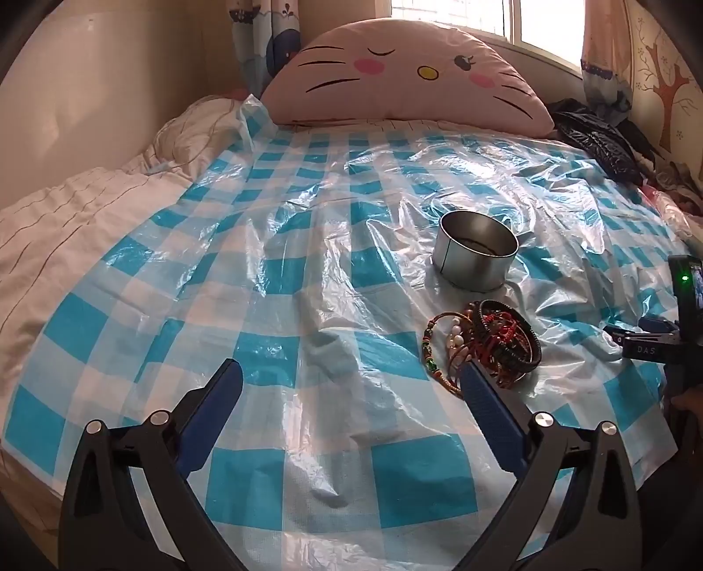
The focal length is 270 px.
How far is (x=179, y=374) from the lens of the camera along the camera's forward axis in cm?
17.6

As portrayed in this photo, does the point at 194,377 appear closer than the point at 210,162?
Yes

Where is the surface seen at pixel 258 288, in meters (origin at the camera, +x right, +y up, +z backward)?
(-0.097, -0.002, -0.278)

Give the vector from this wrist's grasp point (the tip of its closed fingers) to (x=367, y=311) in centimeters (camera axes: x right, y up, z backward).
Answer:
(1.7, 1.1, -12.5)

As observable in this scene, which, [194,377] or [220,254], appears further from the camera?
[220,254]

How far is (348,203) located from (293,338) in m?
0.235

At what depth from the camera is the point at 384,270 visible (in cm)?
29.0

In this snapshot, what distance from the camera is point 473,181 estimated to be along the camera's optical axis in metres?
0.478

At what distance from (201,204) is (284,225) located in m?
0.168

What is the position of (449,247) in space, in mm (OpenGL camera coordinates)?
(105, 41, -271)

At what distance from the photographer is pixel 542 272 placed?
283mm

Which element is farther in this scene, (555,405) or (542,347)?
(542,347)

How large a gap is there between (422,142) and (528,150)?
1.160 ft

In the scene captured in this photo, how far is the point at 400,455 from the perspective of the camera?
13.5cm

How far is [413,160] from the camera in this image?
57.9cm

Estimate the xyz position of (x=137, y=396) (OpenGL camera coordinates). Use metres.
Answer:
(-0.162, -0.084, -0.147)

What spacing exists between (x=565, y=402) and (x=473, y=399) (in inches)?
5.65

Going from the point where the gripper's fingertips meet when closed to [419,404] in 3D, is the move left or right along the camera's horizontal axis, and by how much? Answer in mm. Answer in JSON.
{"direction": "right", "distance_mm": 47}

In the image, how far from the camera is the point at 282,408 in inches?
7.00

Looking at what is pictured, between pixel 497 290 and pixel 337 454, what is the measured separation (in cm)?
24.5

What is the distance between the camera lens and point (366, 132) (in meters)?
0.749

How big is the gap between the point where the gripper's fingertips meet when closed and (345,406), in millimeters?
60

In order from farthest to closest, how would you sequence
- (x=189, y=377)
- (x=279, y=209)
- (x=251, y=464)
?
(x=279, y=209), (x=189, y=377), (x=251, y=464)

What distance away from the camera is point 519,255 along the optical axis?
12.26 inches

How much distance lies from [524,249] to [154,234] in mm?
492

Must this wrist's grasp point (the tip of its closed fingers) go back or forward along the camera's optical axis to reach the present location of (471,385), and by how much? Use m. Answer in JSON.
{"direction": "back", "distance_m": 0.031}

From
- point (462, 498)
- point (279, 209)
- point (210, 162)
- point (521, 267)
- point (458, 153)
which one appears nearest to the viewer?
point (462, 498)
